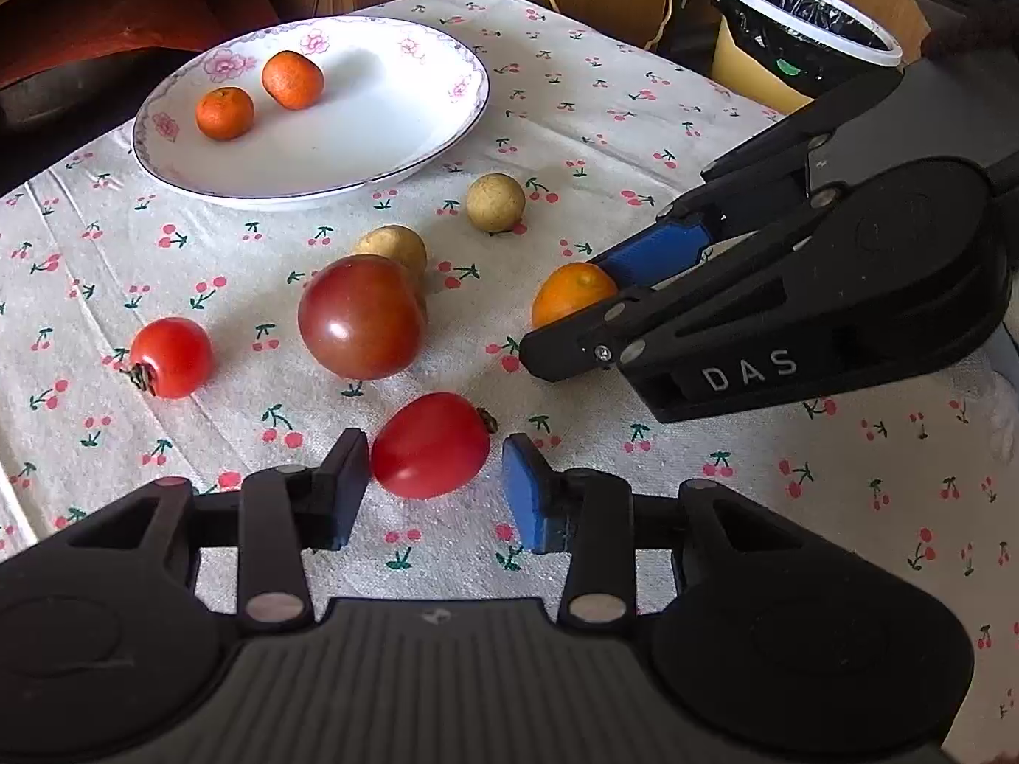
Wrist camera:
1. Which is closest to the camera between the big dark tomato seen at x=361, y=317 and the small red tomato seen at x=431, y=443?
the small red tomato
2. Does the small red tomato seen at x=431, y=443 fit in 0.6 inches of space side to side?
no
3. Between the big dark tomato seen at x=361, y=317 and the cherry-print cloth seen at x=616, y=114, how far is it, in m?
0.216 meters
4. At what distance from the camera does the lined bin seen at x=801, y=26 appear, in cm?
42.6 centimeters
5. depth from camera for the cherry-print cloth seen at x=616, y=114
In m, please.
0.291 meters
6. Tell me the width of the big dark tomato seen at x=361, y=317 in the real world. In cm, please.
3.9 centimeters
